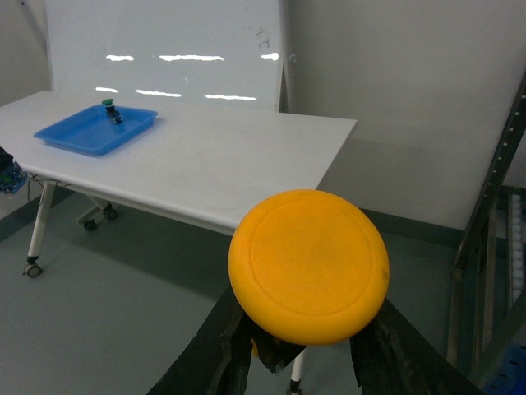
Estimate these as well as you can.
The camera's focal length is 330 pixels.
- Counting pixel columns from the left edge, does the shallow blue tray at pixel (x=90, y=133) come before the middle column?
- Yes
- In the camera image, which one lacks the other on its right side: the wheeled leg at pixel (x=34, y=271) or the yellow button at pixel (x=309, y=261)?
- The yellow button
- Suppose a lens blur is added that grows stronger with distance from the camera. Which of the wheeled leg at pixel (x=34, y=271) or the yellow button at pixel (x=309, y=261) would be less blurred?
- The yellow button
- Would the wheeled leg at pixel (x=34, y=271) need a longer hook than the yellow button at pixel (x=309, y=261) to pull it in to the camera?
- Yes
